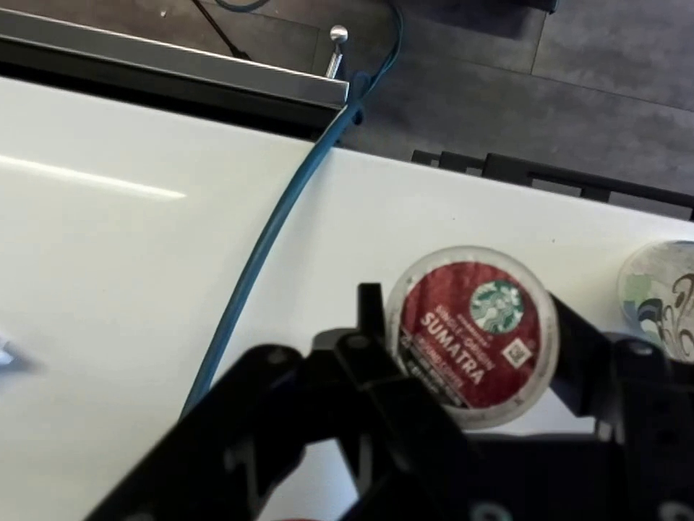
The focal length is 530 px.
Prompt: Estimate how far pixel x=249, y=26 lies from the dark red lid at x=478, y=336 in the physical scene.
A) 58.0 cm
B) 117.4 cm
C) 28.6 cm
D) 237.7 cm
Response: B

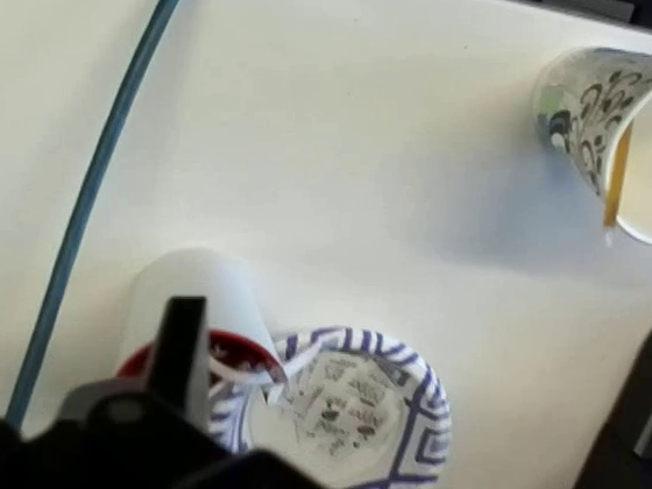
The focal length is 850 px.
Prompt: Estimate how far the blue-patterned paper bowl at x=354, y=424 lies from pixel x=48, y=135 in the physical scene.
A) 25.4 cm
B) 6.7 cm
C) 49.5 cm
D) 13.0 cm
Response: A

